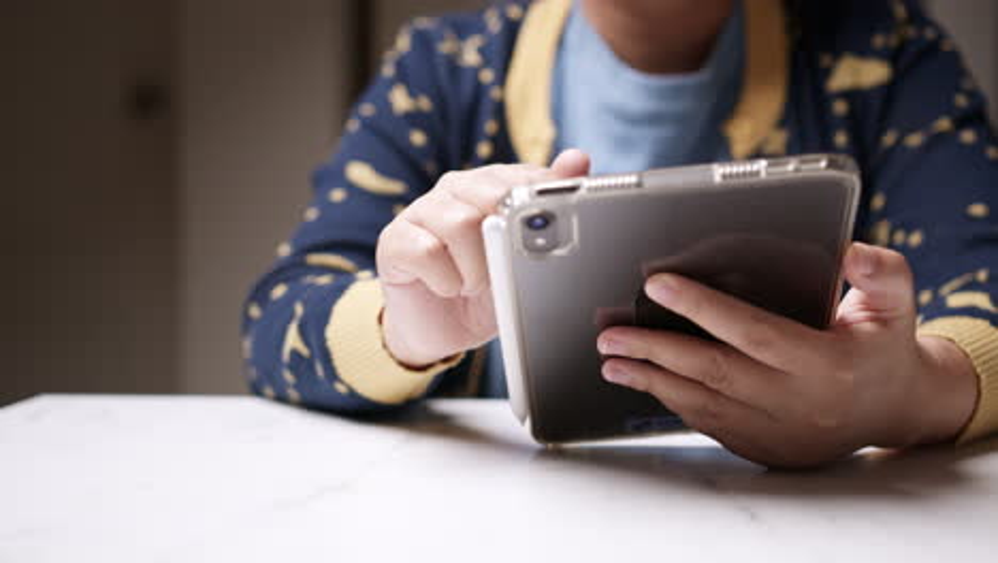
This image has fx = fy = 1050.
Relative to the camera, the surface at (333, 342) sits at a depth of 0.669m.
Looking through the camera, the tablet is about 0.490m away.
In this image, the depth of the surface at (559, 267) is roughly 0.508m.
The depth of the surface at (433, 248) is 0.536m.
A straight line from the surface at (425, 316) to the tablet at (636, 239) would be 0.154m long.
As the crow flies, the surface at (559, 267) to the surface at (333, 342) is 0.214m.
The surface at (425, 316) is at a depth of 0.594m.
